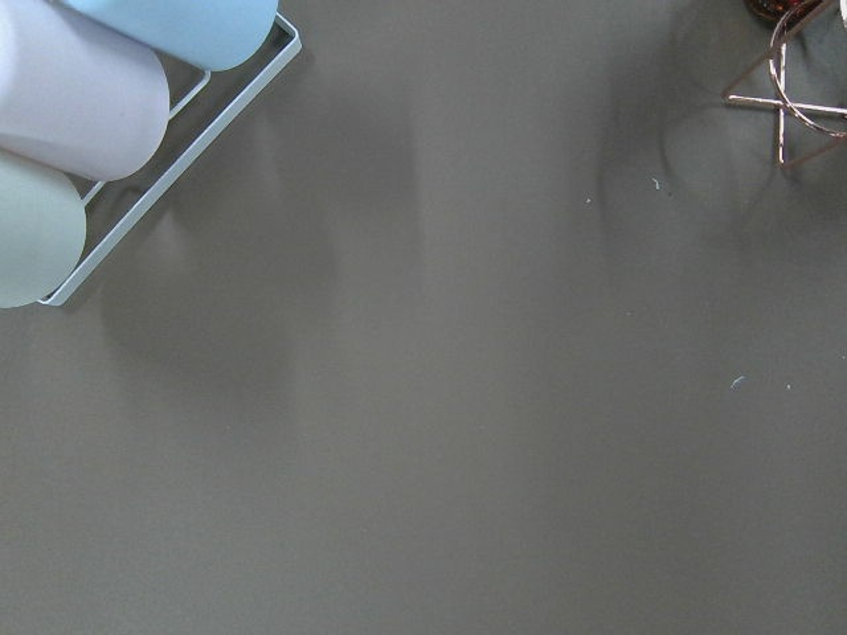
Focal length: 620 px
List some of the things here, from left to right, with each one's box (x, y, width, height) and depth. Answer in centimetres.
white cup: [0, 151, 86, 157], 27.2 cm
copper wire holder: [721, 0, 126, 169], 41.2 cm

